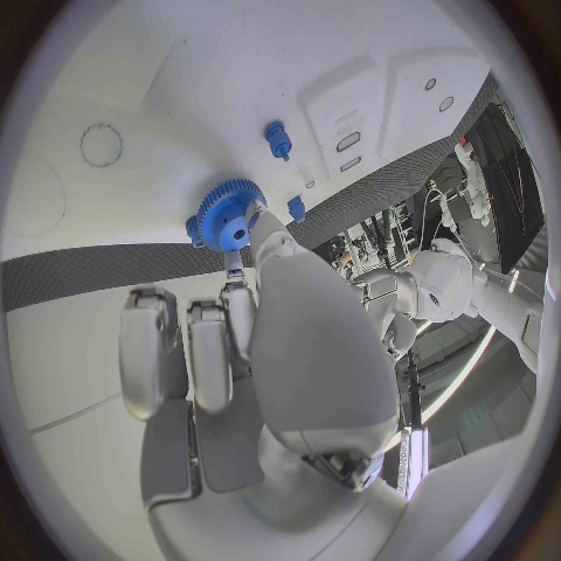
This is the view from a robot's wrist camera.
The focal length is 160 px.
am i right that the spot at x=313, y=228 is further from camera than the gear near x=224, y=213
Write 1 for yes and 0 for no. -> 1
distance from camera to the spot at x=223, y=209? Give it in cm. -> 12.2
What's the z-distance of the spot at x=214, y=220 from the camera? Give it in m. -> 0.124
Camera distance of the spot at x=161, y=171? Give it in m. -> 0.076
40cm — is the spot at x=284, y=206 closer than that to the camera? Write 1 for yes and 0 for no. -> 1
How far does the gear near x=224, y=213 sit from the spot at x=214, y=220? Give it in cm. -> 1.1
